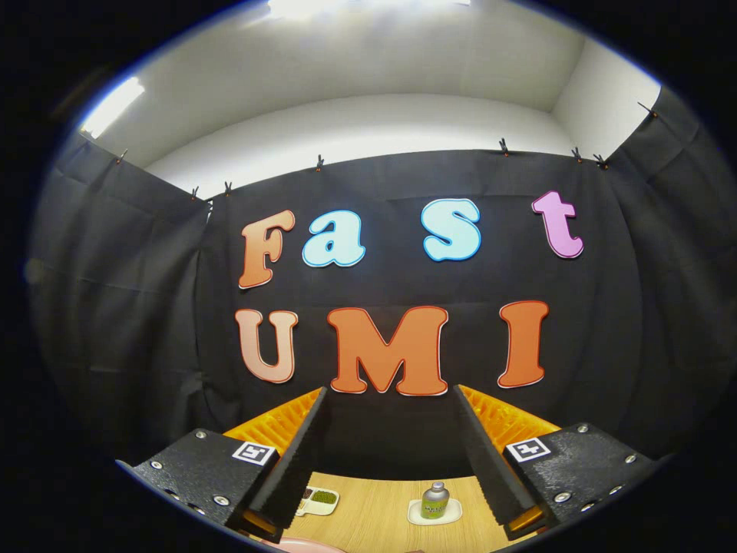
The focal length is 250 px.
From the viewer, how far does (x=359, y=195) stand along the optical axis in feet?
2.660

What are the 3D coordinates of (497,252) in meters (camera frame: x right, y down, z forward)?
(0.349, -0.080, 0.622)

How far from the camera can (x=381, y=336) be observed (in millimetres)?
663

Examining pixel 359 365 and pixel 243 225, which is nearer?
pixel 359 365

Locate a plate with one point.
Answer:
(301, 545)

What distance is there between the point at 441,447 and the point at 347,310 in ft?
1.833

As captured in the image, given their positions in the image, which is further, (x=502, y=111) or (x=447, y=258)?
(x=502, y=111)

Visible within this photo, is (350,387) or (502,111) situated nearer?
(350,387)

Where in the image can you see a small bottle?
(435, 499)

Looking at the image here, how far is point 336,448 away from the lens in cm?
64.1

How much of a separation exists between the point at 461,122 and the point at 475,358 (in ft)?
6.113

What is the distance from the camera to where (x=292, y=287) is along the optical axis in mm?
779

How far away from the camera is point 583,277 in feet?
1.715

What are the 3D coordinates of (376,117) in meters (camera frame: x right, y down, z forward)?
(0.026, -1.458, 1.635)

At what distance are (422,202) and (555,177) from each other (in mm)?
491

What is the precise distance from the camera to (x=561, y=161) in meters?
0.612

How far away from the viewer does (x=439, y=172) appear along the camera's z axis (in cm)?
75.3

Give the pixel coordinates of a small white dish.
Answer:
(318, 501)

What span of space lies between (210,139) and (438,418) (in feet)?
12.348

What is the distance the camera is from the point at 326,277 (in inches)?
29.55
